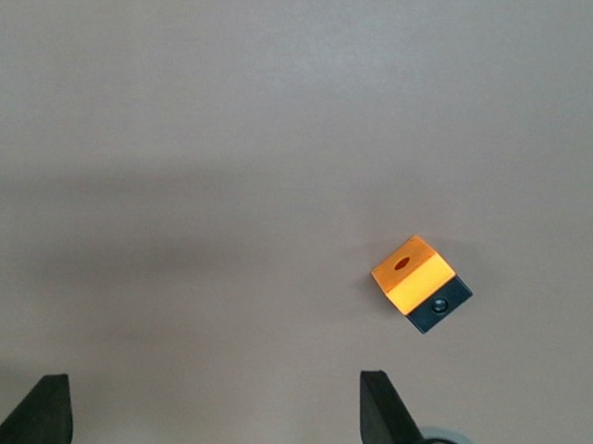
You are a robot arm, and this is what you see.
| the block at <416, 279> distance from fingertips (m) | 0.411 |
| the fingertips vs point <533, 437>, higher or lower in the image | higher |
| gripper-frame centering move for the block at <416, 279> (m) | 0.194 right; 0.065 down |
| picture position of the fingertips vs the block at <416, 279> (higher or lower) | lower |
